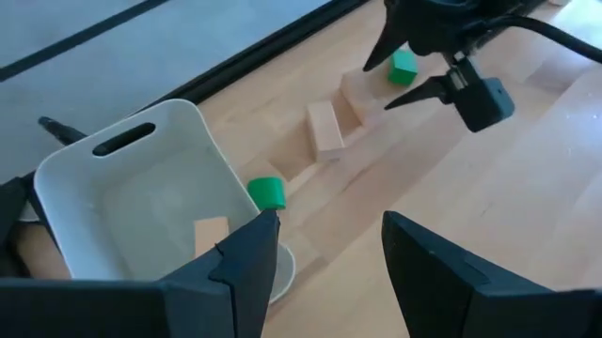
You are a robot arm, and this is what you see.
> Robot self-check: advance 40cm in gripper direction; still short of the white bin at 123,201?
No.
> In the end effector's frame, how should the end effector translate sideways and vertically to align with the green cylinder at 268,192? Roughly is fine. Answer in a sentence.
The in-plane displacement from the gripper axis to the green cylinder at 268,192 amounts to 5cm left and 7cm down.
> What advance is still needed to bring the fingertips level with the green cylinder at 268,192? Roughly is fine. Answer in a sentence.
The approach depth from the fingertips to the green cylinder at 268,192 is about 19cm.
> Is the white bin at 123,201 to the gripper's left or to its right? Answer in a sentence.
For alignment with the white bin at 123,201, the direction of travel is left.
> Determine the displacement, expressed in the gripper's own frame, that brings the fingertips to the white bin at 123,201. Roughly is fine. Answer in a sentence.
The fingertips will meet the white bin at 123,201 after a gripper-frame move of 20cm left, 8cm down and 19cm forward.
